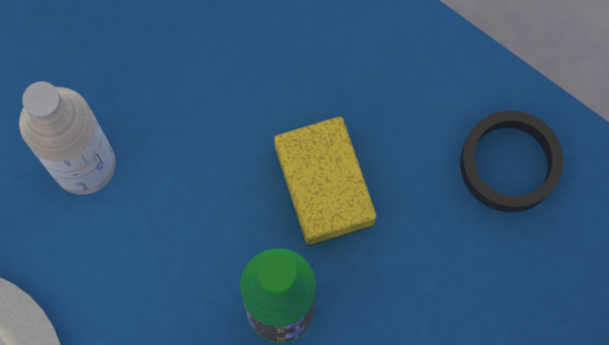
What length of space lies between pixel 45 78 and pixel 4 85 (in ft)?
0.14

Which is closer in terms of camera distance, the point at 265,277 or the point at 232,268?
the point at 265,277

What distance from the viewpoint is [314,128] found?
110.6cm

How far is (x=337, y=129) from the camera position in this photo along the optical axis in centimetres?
110.6

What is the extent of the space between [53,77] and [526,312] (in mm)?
520

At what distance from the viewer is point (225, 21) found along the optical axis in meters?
1.17

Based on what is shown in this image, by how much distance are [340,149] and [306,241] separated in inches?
3.68

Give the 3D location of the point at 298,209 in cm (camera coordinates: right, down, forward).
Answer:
(-0.6, 3.5, 108.6)

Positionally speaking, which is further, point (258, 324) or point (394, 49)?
point (394, 49)

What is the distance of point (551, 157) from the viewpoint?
3.657ft

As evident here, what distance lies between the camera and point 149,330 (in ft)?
3.58

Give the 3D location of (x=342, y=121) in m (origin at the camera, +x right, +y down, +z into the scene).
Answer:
(0.037, -0.049, 1.109)

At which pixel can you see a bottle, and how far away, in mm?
[66, 138], 982 mm

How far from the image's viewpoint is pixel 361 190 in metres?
1.09

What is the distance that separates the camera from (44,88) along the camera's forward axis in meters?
0.95

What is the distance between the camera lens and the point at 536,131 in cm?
112.3

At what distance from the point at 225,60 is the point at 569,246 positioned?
387 mm

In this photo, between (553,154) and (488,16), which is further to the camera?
(488,16)
